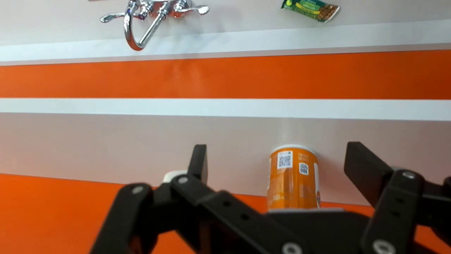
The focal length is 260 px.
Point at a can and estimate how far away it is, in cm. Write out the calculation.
Position in the image: (292, 180)
Endpoints: (269, 178), (318, 176)
Size in pixels = sqrt((318 - 269)**2 + (178 - 176)**2) = 49 px
Physical size ~ 5.3 cm
Distance from the camera = focal length * physical size / size in pixels = 260 * 5.3 / 49 = 28.1 cm
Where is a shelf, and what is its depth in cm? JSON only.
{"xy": [105, 140], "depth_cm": 35.7}
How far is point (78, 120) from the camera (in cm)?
32.7
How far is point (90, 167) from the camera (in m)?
0.437
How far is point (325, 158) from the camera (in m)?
0.307
